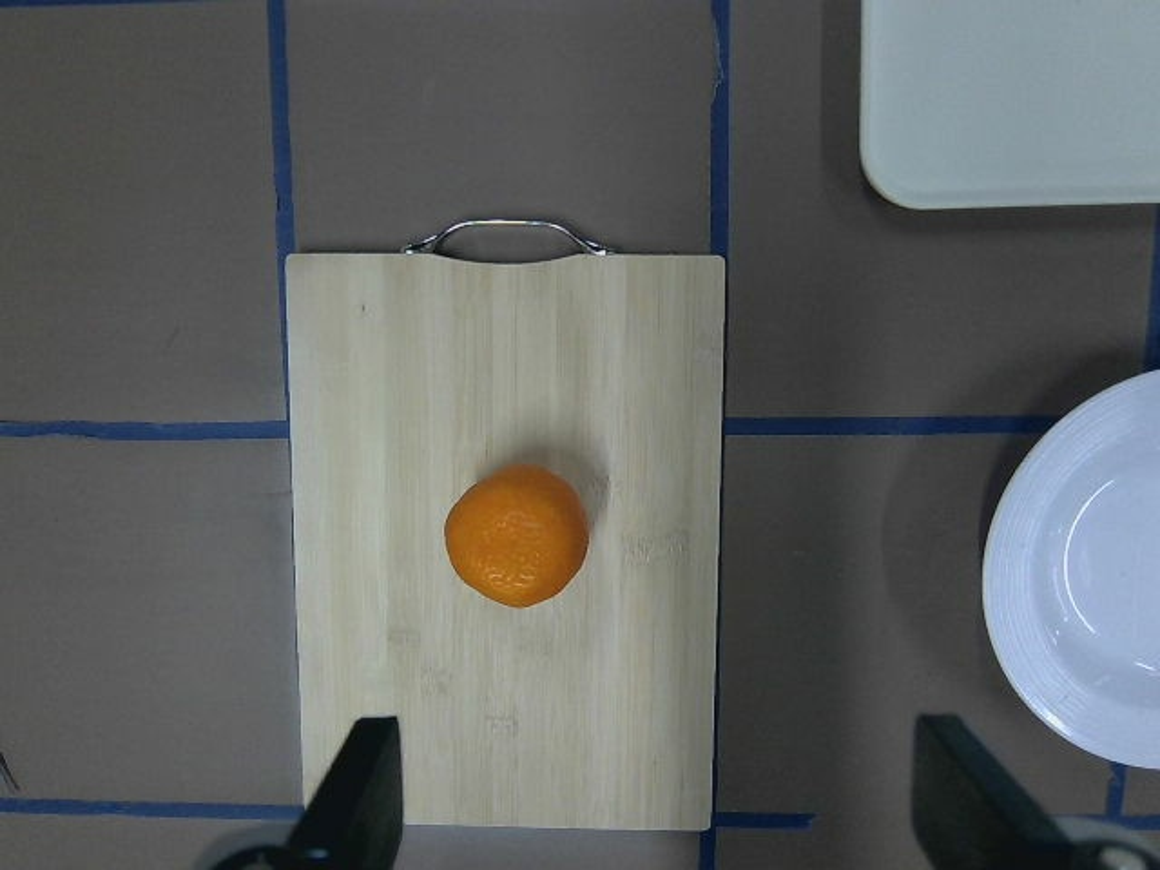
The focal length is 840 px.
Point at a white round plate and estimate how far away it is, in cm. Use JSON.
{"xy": [1073, 542], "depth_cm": 46.1}
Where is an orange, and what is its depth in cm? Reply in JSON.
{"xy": [517, 526], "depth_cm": 40.6}
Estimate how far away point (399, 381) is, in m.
0.47
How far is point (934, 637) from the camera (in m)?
0.49
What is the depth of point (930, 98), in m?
0.45
